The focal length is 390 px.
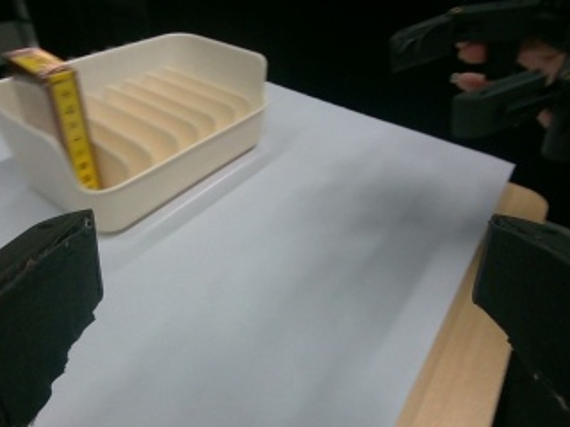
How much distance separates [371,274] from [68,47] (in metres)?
2.448

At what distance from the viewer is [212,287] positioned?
27.9 centimetres

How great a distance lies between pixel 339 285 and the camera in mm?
296

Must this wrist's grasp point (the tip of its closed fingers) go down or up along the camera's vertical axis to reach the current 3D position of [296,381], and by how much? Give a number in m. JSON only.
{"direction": "down", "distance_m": 0.094}

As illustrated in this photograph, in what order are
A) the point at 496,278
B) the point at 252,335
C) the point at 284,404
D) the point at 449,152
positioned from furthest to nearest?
the point at 449,152, the point at 252,335, the point at 284,404, the point at 496,278

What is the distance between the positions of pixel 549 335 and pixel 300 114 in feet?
1.506

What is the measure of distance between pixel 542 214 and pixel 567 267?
1.370ft

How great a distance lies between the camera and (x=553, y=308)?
7.3 cm

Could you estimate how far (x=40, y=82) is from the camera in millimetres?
242

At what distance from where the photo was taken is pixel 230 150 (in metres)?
0.386

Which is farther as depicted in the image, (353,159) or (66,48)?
(66,48)

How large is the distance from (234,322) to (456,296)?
0.604ft

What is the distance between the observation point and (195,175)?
13.98 inches

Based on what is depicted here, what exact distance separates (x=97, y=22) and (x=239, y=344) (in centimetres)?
249.3

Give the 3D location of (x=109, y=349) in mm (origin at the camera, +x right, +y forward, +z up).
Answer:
(-110, 232, -85)

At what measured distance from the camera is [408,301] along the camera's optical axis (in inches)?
11.51

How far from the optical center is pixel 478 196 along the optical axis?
404 millimetres

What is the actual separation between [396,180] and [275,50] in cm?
112.4

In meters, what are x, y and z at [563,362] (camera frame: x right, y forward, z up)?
(0.048, 0.071, -0.026)

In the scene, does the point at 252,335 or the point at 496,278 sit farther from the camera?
the point at 252,335

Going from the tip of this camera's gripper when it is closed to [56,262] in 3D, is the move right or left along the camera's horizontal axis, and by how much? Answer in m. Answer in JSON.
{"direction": "left", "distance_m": 0.042}

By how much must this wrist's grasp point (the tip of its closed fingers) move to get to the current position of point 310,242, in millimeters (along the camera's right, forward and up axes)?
(21, 213, -17)

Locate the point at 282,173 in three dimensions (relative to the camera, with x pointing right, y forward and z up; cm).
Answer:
(-0.4, 40.0, 4.1)

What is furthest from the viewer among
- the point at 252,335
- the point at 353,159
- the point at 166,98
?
the point at 353,159

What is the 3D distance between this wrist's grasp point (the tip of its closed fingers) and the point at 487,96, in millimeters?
135

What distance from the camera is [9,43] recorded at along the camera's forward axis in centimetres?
149.9

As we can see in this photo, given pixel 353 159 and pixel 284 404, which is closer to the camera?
pixel 284 404
